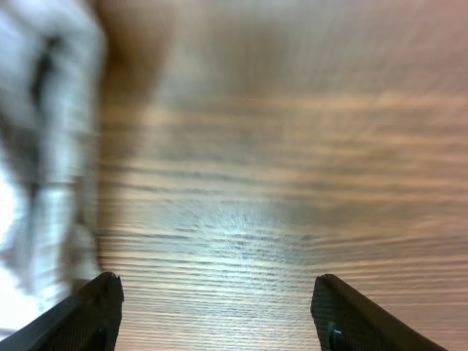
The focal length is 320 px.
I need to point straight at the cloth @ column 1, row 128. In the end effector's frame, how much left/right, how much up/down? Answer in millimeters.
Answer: Shift 104 mm left and 28 mm up.
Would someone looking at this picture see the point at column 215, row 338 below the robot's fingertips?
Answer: Yes.
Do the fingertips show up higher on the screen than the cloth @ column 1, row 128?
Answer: No.
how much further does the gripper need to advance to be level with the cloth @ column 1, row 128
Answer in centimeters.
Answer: Close to 7.4 cm.
